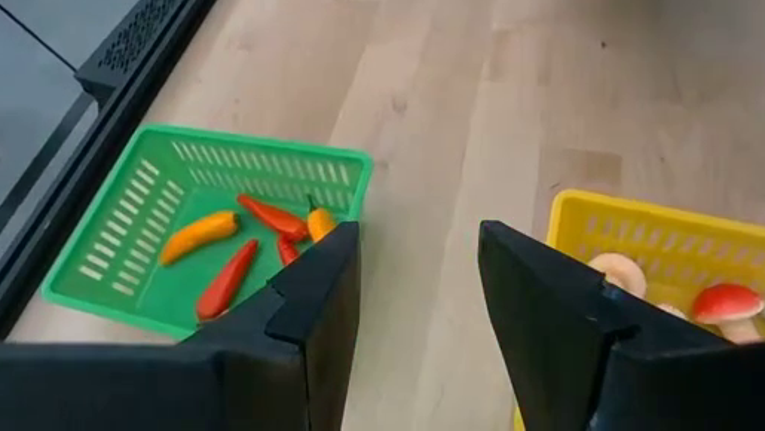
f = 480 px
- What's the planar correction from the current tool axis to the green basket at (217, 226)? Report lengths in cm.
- 10.8 centimeters left, 7.9 centimeters down.
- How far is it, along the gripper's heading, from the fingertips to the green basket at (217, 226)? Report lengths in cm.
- 16.9 centimeters.
